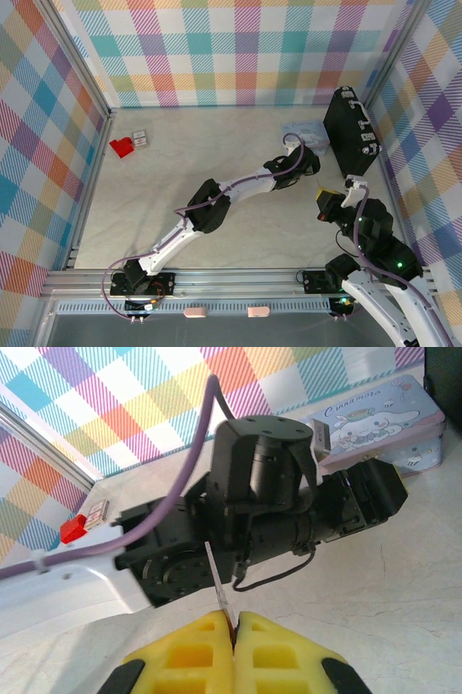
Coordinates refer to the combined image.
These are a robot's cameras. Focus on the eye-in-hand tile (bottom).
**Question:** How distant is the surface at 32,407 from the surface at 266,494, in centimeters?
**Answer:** 87.7

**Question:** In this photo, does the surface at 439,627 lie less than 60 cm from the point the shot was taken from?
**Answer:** yes

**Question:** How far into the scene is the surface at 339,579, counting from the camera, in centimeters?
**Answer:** 35.7

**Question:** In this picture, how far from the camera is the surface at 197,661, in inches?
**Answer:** 2.9

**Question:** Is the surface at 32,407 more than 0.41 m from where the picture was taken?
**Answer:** yes

